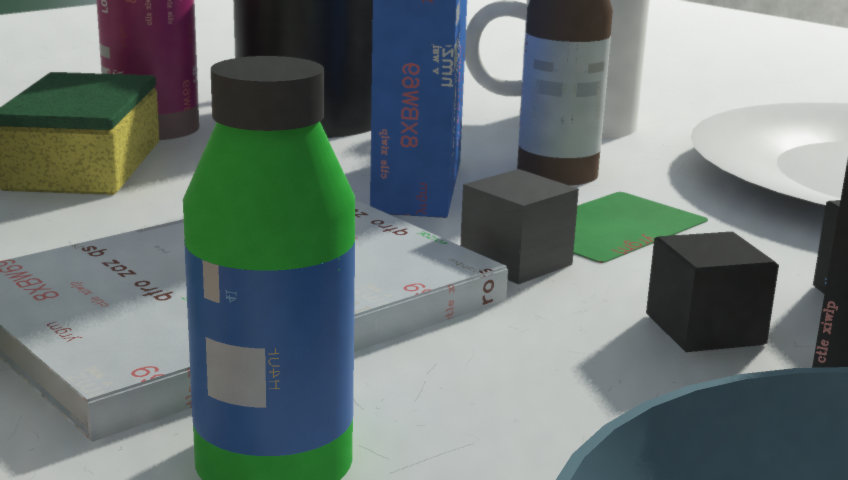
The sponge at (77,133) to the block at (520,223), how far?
around 22.6 centimeters
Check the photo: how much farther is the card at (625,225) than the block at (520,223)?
around 7.7 centimeters
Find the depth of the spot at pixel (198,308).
around 31.9 centimeters
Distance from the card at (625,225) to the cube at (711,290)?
around 13.3 centimeters
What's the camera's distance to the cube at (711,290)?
around 42.1 centimeters
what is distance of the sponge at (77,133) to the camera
around 55.9 centimeters
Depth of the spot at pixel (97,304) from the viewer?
around 41.8 centimeters
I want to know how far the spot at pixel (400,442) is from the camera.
around 36.4 centimeters
